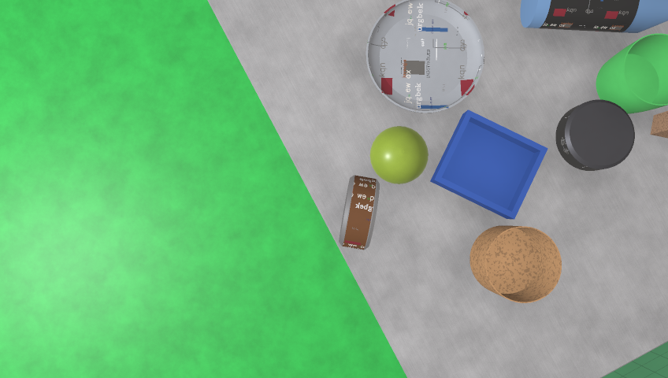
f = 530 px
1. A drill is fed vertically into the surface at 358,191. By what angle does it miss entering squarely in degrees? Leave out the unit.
32
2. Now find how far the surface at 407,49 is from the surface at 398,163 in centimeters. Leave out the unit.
17
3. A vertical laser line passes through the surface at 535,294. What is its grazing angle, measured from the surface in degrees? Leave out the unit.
0
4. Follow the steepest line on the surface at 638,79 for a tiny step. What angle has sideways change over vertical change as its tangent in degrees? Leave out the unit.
90
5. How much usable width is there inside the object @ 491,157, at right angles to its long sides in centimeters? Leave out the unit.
8
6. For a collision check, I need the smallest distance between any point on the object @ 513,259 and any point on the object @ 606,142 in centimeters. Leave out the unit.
10
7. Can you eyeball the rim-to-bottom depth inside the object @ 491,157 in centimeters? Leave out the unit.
2
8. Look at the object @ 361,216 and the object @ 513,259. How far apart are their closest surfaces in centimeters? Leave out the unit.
13
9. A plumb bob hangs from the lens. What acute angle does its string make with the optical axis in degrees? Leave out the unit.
3
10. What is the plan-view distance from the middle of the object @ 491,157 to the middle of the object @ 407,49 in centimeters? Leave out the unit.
16
